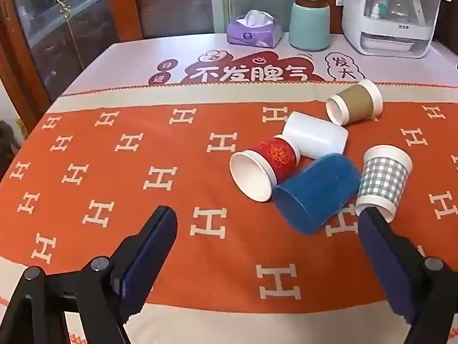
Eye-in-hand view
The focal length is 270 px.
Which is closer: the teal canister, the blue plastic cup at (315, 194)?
The nearer one is the blue plastic cup.

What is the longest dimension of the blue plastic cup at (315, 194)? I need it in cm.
11.7 cm end to end.

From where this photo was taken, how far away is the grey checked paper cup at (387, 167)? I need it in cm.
32.6 cm, roughly.

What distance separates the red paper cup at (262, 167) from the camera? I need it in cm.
About 32.4 cm from the camera.

